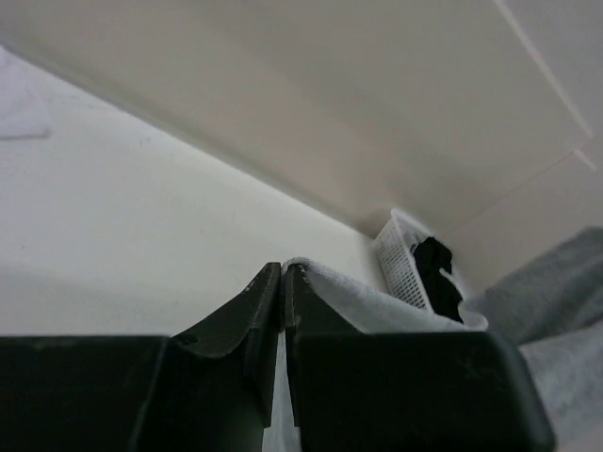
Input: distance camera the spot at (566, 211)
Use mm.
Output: ~851 mm
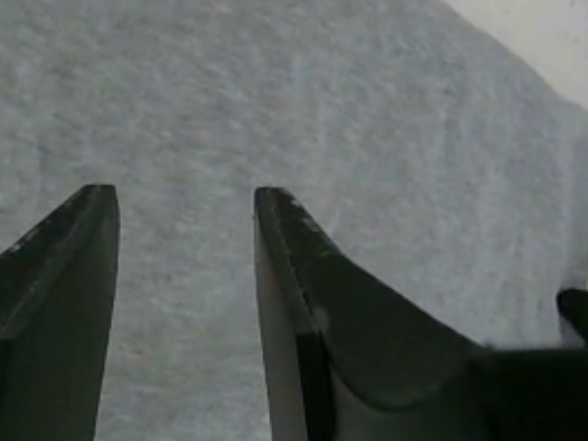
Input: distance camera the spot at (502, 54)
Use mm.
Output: ~402 mm
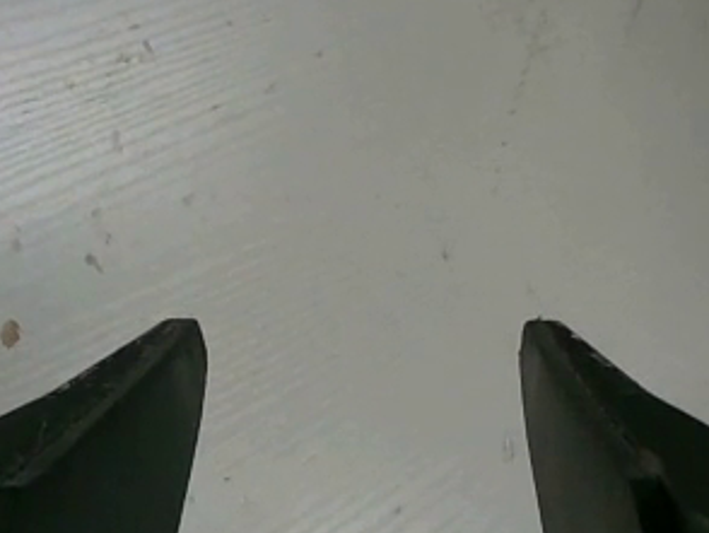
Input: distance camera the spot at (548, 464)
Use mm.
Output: ~128 mm
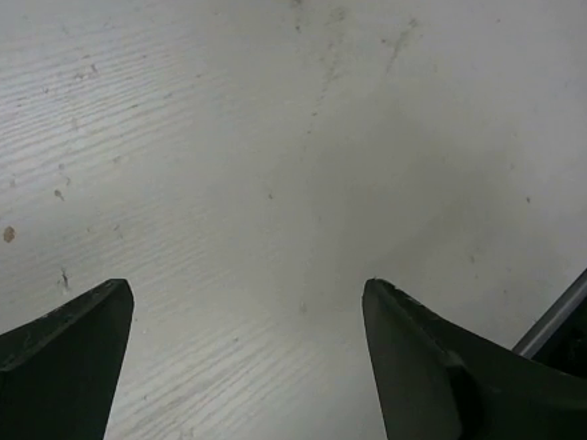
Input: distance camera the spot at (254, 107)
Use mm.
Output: ~268 mm
